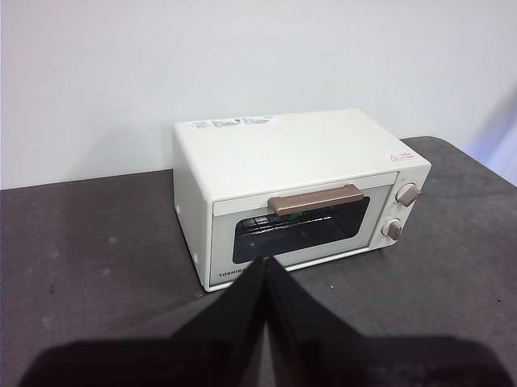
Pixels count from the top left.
Prompt: Camera distance of the beige handle at 296,203 (mm)? Number only.
Response: 472

Prompt: Does the beige handle at 296,203 lie left or right of the jaws?
Response: right

